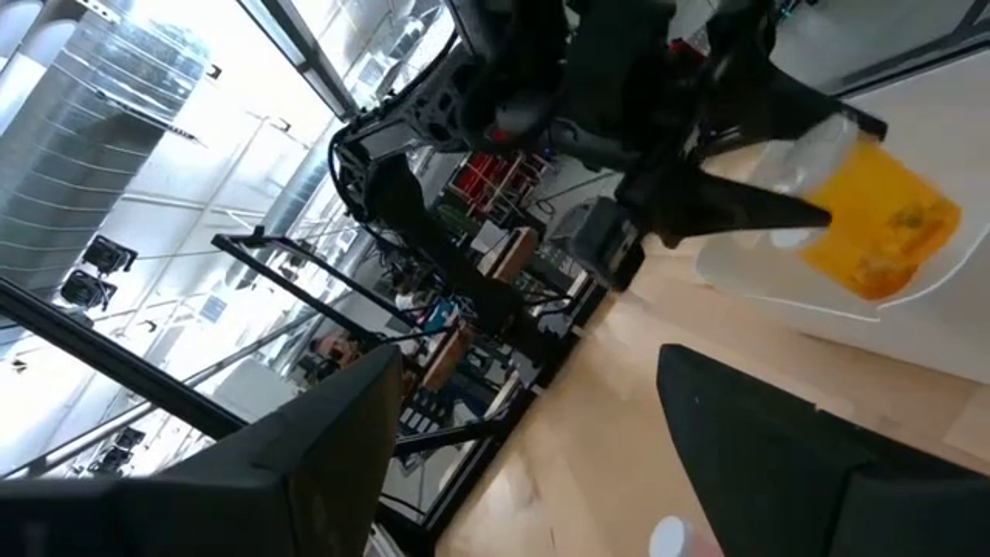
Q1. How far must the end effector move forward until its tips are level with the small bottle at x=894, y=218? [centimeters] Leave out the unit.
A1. 12.8

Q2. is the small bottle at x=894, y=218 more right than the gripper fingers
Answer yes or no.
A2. Yes.

